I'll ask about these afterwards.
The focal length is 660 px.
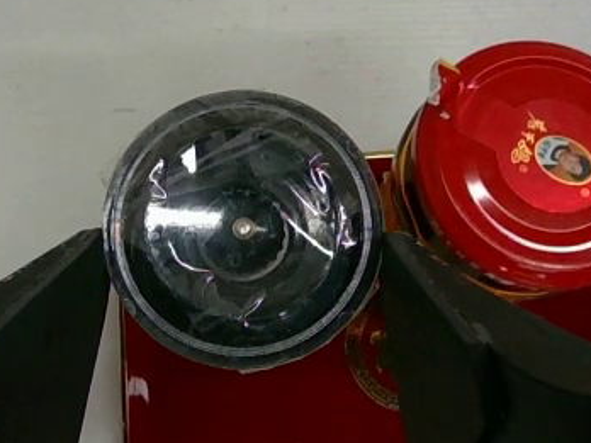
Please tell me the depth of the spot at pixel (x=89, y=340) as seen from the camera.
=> roughly 13.3 cm
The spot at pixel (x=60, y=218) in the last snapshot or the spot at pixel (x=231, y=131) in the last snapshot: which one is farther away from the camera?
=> the spot at pixel (x=60, y=218) in the last snapshot
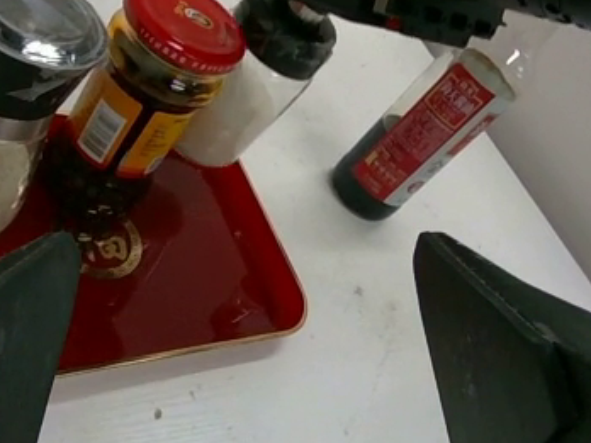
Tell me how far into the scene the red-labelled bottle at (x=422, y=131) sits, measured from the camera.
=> roughly 49.8 cm
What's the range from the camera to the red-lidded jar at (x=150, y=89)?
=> roughly 31.7 cm
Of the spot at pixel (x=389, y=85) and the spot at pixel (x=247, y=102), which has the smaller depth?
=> the spot at pixel (x=247, y=102)
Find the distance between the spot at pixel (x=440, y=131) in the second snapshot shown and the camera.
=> roughly 49.2 cm
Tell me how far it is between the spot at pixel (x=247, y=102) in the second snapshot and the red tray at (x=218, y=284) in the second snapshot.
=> roughly 11.7 cm
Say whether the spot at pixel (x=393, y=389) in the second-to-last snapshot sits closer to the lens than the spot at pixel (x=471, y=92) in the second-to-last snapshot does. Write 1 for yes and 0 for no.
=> 0
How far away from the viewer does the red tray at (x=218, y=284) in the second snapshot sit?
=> roughly 41.5 cm
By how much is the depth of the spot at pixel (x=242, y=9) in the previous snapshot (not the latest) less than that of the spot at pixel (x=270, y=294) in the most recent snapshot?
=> 11.4 cm
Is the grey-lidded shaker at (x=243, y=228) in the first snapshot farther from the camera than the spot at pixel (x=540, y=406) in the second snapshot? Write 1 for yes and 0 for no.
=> 1
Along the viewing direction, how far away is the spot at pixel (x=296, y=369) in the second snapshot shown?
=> roughly 41.4 cm
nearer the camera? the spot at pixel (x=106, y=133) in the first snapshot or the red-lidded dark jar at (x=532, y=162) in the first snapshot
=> the red-lidded dark jar at (x=532, y=162) in the first snapshot
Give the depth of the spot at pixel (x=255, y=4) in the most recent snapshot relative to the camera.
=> roughly 34.8 cm
